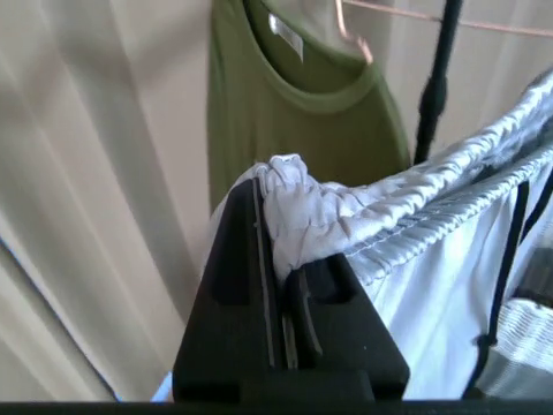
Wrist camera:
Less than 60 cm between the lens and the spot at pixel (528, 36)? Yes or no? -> no
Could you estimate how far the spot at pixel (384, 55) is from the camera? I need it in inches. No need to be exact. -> About 27 in.
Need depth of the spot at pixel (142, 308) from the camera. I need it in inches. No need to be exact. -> I'd estimate 26 in.
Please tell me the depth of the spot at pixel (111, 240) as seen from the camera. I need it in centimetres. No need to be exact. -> Close to 55 cm.
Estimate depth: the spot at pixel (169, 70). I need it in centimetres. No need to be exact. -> It's 48 cm away.
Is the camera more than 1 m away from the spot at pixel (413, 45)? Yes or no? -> no
